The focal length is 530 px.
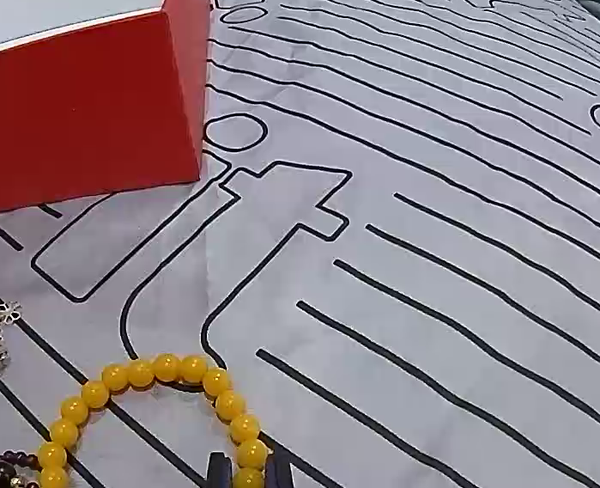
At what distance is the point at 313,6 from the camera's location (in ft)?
0.952

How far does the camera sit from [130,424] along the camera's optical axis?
5.08 inches

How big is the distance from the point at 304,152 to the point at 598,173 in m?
0.120

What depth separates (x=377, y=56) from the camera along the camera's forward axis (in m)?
0.249

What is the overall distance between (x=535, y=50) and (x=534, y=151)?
0.102m

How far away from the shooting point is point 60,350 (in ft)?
0.473

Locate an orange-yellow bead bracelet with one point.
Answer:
(152, 458)

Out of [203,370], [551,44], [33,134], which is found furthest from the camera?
[551,44]

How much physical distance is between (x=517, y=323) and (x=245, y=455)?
0.285 ft

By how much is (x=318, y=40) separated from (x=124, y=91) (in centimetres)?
13.5

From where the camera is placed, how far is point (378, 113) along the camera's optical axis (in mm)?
215

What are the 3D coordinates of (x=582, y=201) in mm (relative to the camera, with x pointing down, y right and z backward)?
(-20, 107, -182)

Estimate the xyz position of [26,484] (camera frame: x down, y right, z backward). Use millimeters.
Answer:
(57, -67, -108)

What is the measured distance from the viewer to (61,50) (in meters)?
0.140

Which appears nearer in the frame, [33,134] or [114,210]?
[33,134]

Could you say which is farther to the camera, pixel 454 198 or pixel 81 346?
pixel 454 198

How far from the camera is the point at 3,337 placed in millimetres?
147

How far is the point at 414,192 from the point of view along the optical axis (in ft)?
0.602
